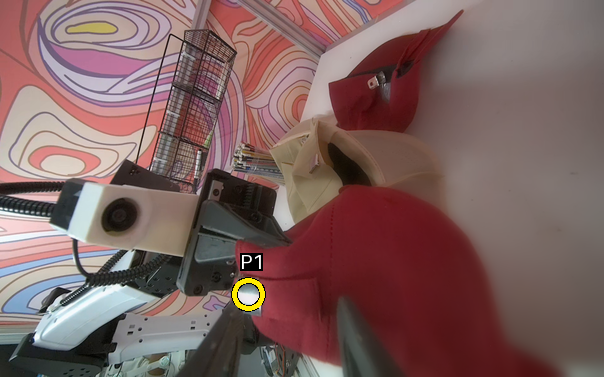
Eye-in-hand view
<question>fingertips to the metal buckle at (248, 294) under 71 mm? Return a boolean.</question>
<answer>true</answer>
